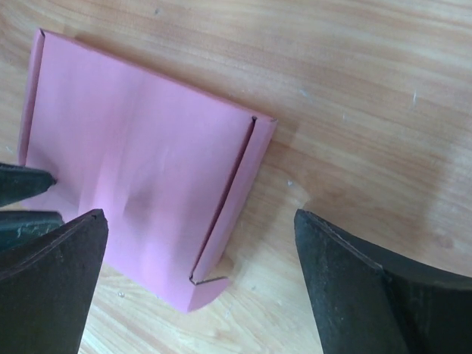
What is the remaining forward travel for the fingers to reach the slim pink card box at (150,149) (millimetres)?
24
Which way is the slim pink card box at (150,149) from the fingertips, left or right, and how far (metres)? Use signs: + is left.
+0.018
